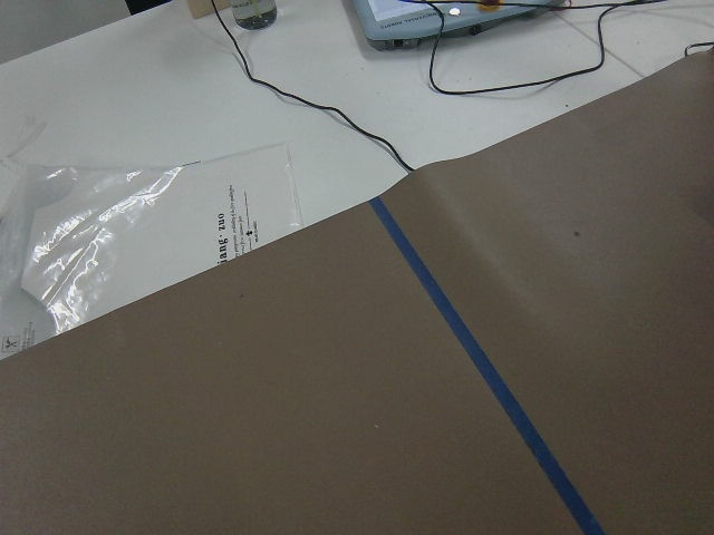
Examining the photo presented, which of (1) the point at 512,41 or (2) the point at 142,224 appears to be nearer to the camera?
(2) the point at 142,224

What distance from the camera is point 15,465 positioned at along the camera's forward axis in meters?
0.36

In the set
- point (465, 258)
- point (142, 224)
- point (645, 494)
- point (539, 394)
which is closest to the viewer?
point (645, 494)

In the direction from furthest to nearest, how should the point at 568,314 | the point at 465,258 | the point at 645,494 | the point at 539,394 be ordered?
the point at 465,258 > the point at 568,314 > the point at 539,394 > the point at 645,494

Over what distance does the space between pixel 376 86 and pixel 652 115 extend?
1.167 ft

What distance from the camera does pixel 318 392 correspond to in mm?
358

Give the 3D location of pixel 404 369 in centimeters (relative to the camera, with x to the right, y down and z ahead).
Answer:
(3.2, 6.8, 35.8)

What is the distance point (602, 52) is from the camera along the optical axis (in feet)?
2.23

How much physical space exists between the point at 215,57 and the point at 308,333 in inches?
22.78

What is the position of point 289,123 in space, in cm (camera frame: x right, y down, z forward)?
(-8.9, -19.4, 68.2)

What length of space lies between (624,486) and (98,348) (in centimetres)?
37.5

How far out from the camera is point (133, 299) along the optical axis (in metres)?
0.54

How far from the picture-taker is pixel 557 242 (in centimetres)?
39.9

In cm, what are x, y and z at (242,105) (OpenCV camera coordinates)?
(-15.9, -22.8, 71.6)

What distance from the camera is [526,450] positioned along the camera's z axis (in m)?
0.32

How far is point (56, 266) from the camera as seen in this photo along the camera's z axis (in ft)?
1.80

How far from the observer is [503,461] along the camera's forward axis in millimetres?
316

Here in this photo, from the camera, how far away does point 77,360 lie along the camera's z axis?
0.40 meters

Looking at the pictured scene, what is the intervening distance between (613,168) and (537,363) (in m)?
0.19

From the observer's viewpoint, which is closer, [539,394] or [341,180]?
[539,394]

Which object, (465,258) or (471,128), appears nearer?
(465,258)

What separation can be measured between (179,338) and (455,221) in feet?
0.78

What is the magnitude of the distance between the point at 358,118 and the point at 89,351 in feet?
1.40
